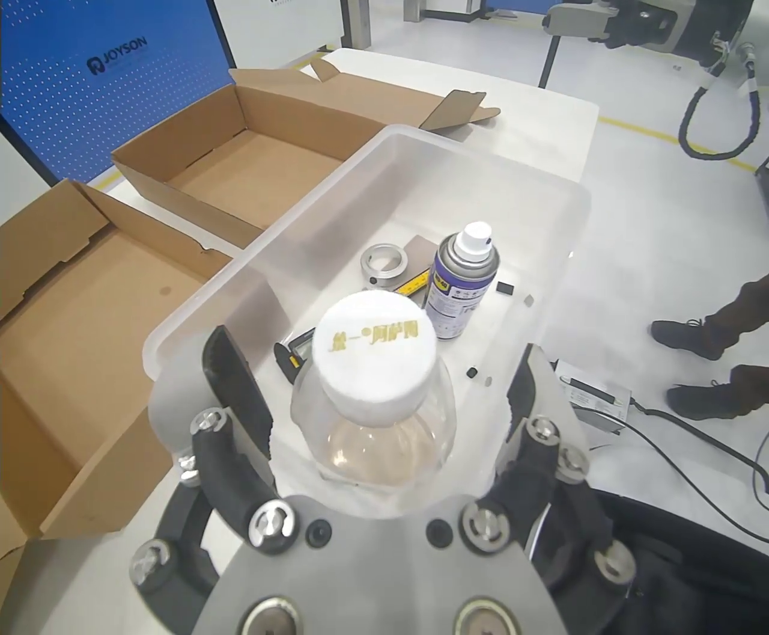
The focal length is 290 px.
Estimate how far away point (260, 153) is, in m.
0.428
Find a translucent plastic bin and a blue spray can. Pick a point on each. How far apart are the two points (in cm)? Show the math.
Translucent plastic bin: at (481, 160), depth: about 25.3 cm
Blue spray can: at (459, 290), depth: about 19.8 cm
Offset in the image plane: about 13.1 cm
Depth offset = 25.3 - 19.8 = 5.5 cm
Distance = sqrt(offset in the image plane^2 + depth offset^2) = sqrt(13.1^2 + 5.5^2) = 14.2 cm
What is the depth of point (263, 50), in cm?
216.1
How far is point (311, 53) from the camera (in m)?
2.558
